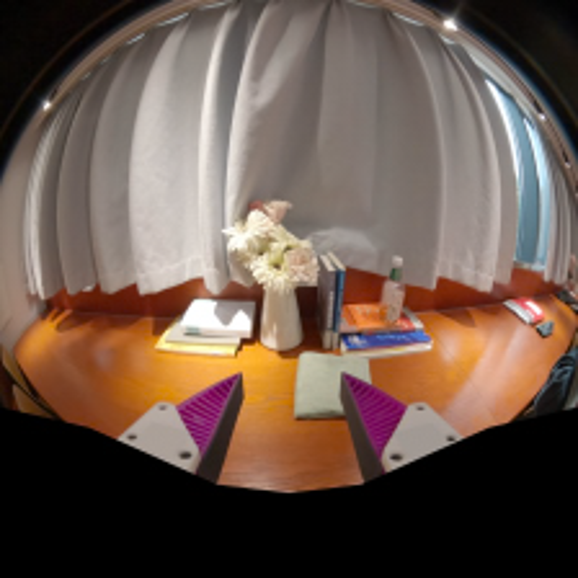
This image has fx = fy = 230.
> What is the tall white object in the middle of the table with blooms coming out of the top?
A vase of flowers
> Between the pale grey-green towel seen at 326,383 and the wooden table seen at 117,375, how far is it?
602 millimeters.
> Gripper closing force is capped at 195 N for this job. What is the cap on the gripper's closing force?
195 N
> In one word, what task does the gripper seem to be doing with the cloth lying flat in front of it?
Folding
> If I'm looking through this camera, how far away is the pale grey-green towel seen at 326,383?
488 millimeters.
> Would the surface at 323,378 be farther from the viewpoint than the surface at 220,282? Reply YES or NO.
NO.
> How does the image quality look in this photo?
It is a warmly lit, slightly soft wide-angle view with strong fisheye distortion and black edges.
